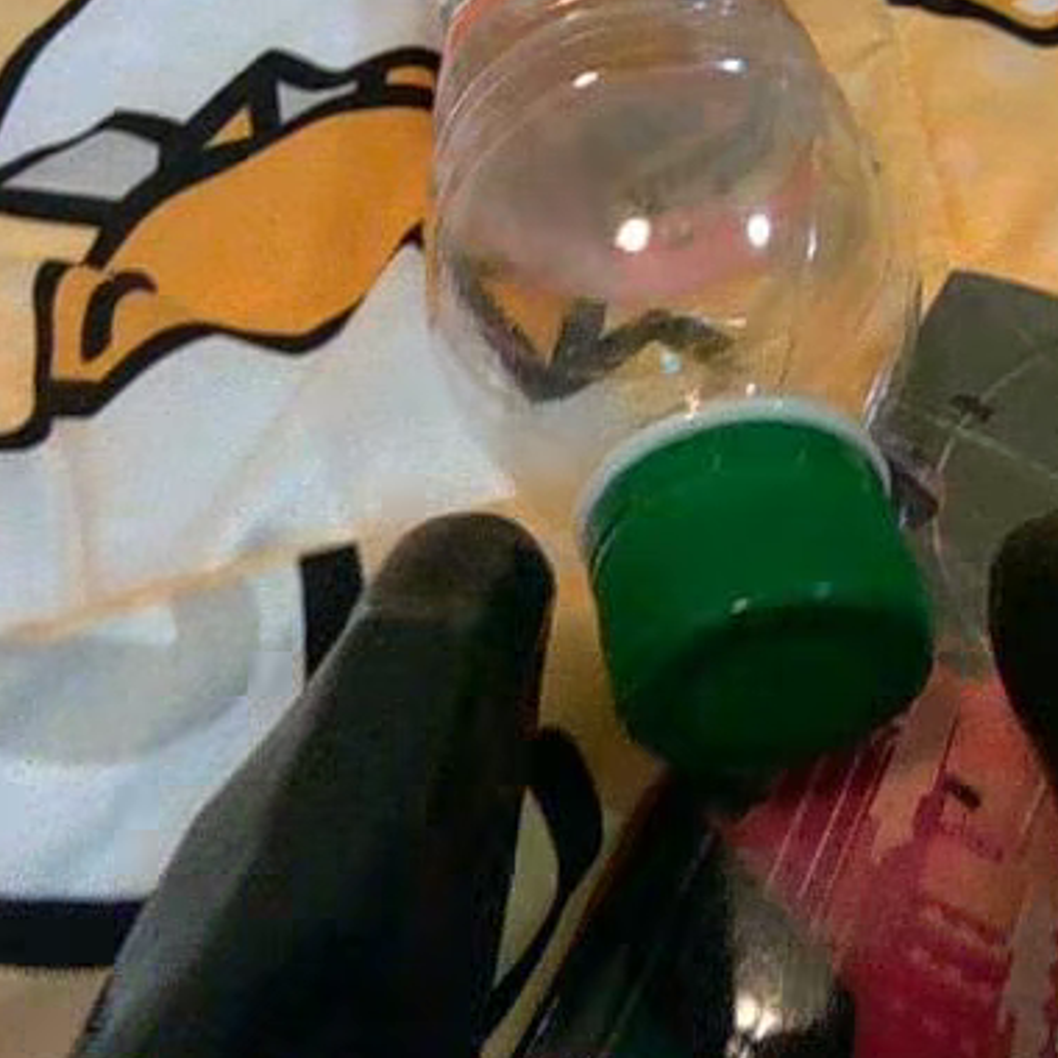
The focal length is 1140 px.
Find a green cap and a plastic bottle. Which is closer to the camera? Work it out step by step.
Green cap: pixel (758, 583), depth ≈ 9.2 cm
Plastic bottle: pixel (677, 290), depth ≈ 11.9 cm
Compare the depths: 9.2 < 11.9
Closer: green cap
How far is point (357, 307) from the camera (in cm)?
17.4
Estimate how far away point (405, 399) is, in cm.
15.2
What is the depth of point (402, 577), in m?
0.093
